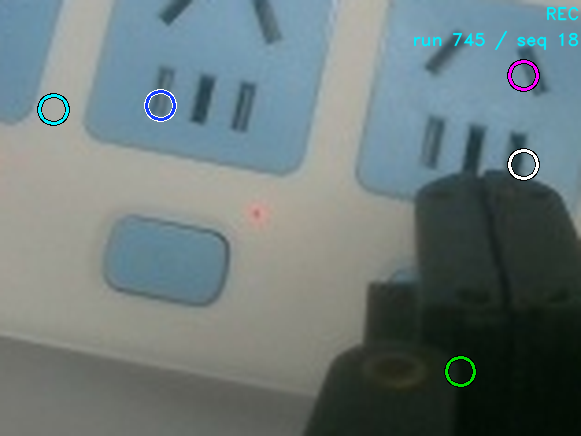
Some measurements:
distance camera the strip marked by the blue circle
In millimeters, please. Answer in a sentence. By my estimate, the strip marked by the blue circle is 126 mm from the camera.
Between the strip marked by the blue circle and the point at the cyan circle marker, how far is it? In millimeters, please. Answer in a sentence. The Euclidean distance from the point at the cyan circle marker to the strip marked by the blue circle measures 16 mm.
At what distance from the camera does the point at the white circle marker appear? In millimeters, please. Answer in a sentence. The camera is separated from the point at the white circle marker by 119 mm.
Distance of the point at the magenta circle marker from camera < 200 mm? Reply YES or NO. YES
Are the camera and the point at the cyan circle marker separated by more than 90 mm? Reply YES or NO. YES
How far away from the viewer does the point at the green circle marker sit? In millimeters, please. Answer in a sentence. The point at the green circle marker lies at roughly 78 mm from the camera.
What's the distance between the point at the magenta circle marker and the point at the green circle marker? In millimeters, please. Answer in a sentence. The straight-line distance between the point at the magenta circle marker and the point at the green circle marker is 59 mm.
